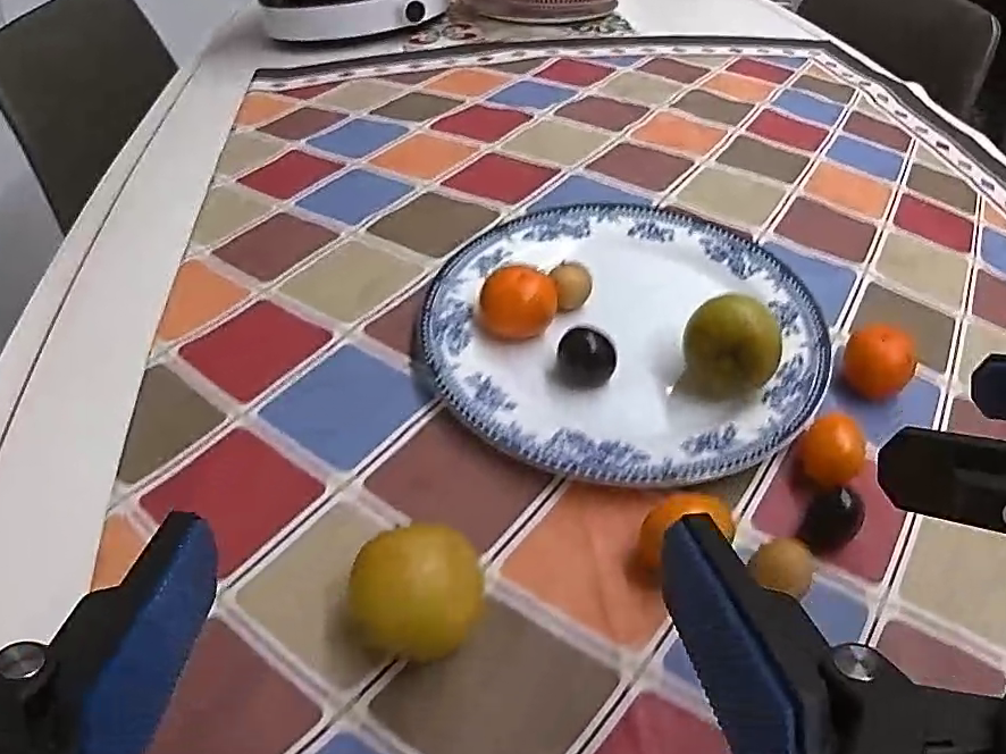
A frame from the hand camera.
Does a 0.73 inches opening suffice to grasp the orange at (518, 298) across its width? Yes or no?
=> No
Estimate the camera's range to the dark round fruit at (588, 359).
=> Roughly 12.8 inches.
For the orange at (518, 298) and the blue-rimmed plate, whose distance to the camera is larger?
=> That would be the blue-rimmed plate.
